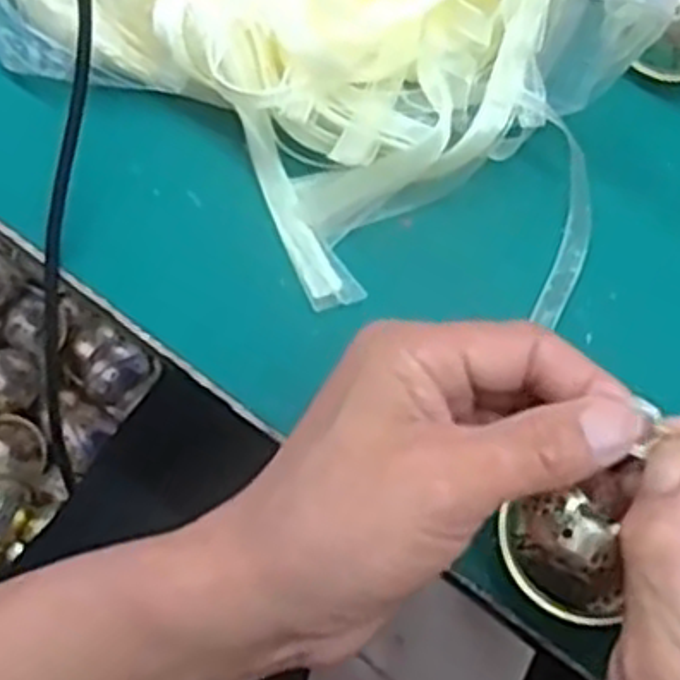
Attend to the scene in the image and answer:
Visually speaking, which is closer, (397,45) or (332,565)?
(332,565)

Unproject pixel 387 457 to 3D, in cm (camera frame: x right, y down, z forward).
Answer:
(1.3, 3.3, 30.6)

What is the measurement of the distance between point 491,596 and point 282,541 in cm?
13.2

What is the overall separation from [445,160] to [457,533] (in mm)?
180

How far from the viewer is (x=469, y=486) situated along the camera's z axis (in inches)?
11.93

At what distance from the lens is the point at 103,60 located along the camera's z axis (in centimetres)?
44.7

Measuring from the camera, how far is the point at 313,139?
1.435 feet

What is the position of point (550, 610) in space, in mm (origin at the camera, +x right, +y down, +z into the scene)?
(74, 94, 384)

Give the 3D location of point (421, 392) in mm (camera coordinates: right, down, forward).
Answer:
(25, 15, 324)

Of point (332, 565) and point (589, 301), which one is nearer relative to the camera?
point (332, 565)

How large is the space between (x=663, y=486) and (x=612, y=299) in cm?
15.0

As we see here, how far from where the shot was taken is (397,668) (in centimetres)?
114.7

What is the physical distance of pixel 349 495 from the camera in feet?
0.992

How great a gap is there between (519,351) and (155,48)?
20.7 cm

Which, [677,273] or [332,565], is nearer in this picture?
[332,565]

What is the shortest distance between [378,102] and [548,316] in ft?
0.371

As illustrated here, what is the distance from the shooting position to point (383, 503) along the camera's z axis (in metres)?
0.298

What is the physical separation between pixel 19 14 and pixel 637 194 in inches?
11.03

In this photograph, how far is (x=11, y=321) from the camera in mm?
939

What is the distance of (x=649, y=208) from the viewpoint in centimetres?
46.1

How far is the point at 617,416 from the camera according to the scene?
32.4 cm
